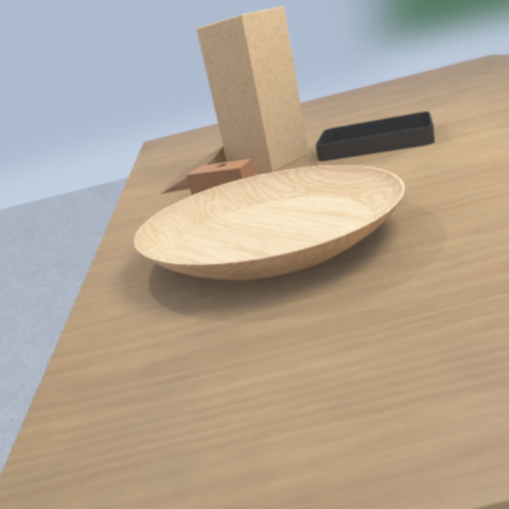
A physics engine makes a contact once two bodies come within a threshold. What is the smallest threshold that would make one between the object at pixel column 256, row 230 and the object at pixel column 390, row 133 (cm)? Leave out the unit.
13.3
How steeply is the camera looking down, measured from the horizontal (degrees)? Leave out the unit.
22
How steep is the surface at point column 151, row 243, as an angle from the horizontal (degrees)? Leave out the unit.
43
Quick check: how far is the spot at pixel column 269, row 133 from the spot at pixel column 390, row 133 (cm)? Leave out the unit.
17.0
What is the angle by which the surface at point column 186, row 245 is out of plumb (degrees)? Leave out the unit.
90
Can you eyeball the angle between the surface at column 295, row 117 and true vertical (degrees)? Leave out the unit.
0
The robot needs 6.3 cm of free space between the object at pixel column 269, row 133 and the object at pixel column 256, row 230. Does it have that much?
Yes.
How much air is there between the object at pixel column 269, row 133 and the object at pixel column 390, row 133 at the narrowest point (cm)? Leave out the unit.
1.7
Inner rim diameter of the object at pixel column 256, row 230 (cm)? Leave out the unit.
21.1
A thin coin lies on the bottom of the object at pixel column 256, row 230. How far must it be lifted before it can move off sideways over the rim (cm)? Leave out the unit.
2.2
